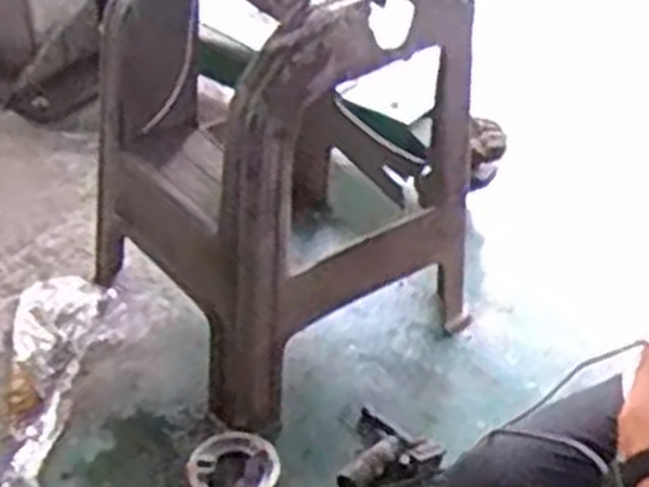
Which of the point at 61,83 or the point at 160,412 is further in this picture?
the point at 61,83

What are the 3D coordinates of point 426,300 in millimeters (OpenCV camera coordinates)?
(167, 92, 1663)

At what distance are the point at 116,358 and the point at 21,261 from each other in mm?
243

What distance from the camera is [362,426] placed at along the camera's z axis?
56.64 inches

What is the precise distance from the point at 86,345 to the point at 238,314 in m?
0.30

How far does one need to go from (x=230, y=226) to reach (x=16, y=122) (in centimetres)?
78.4

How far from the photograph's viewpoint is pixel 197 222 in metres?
1.42

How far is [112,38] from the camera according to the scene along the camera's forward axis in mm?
1371

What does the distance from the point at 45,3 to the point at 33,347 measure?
0.75 metres

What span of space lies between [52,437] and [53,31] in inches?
35.31

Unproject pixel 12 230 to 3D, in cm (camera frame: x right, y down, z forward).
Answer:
(-49.6, -2.2, 167.9)

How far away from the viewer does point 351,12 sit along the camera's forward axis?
1.24m

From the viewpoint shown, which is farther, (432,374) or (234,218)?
(432,374)

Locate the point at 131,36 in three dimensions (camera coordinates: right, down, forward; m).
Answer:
(-0.256, -0.276, 1.389)

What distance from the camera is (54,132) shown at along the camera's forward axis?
188.2cm

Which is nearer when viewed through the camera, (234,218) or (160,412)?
(234,218)

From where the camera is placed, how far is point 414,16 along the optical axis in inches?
51.06

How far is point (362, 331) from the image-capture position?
5.204 ft

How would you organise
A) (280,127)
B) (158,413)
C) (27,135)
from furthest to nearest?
1. (27,135)
2. (158,413)
3. (280,127)

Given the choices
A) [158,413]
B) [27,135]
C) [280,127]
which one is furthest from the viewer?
[27,135]

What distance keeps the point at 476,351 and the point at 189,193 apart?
522mm

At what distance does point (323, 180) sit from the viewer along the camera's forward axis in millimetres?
1820

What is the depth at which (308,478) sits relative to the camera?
1.36 m
